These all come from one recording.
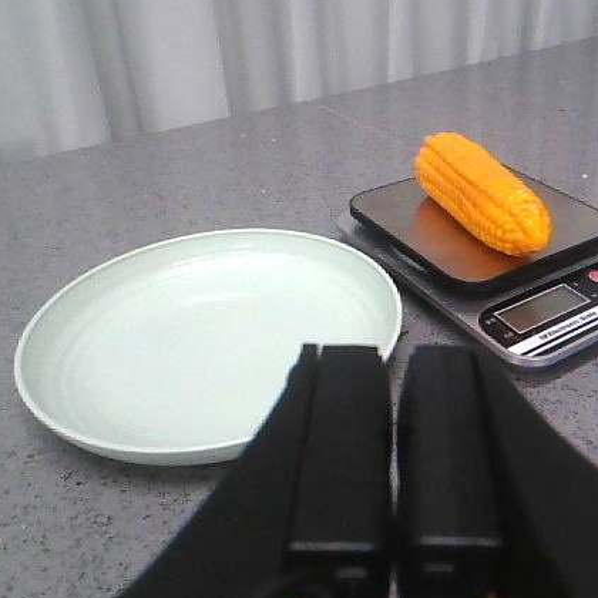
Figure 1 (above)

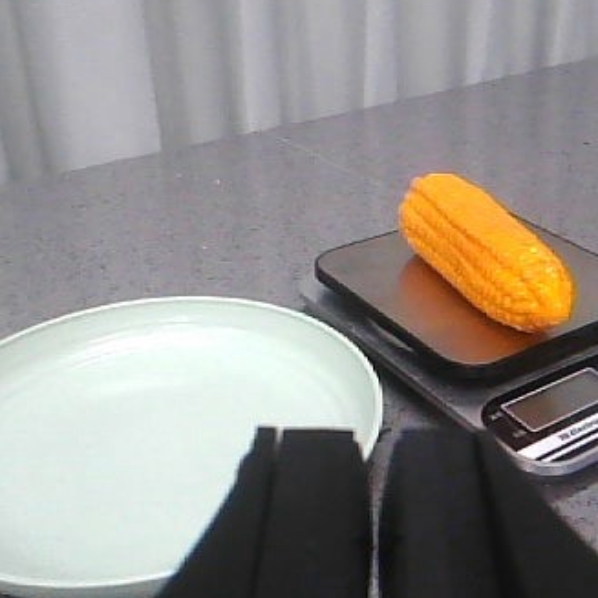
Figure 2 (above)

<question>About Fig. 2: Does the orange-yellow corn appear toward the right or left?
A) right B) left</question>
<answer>A) right</answer>
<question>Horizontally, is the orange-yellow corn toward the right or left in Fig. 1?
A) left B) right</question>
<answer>B) right</answer>
